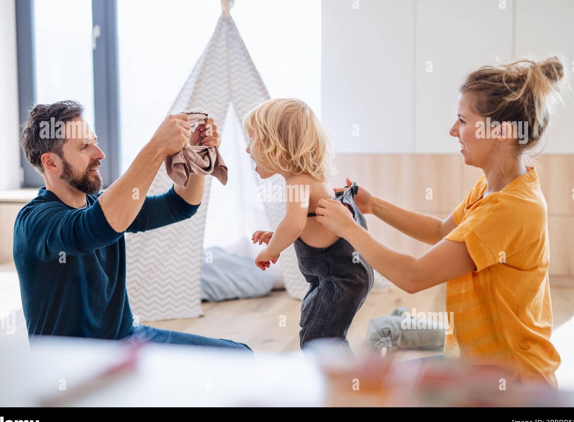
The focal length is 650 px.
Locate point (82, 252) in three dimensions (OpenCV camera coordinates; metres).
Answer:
(-0.41, 0.08, 1.31)

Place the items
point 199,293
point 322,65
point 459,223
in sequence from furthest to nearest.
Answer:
point 322,65 → point 199,293 → point 459,223

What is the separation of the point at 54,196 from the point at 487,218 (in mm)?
960

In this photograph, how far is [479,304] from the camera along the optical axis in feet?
4.09

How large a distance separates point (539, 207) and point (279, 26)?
9.73 ft

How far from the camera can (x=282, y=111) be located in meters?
1.50

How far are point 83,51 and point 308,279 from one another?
11.2 ft

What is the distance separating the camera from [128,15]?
4.31 meters

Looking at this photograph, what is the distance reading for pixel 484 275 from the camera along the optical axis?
1.24 m

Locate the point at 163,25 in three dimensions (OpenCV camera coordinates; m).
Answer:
(-0.80, -1.19, 4.21)

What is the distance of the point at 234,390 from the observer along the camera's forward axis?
67cm

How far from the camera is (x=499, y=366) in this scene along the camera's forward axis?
1156mm

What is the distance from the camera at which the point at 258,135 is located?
1.50 m

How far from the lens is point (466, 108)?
4.15 ft

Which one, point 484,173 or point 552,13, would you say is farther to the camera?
point 552,13

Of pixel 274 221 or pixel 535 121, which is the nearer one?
pixel 535 121

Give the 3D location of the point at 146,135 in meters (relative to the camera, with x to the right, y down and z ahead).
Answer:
(-0.94, -0.51, 4.37)

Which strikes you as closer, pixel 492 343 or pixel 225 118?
pixel 492 343

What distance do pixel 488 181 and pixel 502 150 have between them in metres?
0.08

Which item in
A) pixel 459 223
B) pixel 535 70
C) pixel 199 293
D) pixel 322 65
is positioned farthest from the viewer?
pixel 322 65

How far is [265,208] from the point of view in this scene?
357 centimetres

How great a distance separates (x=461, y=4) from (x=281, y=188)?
1.44m

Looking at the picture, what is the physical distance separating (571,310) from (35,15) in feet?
12.8
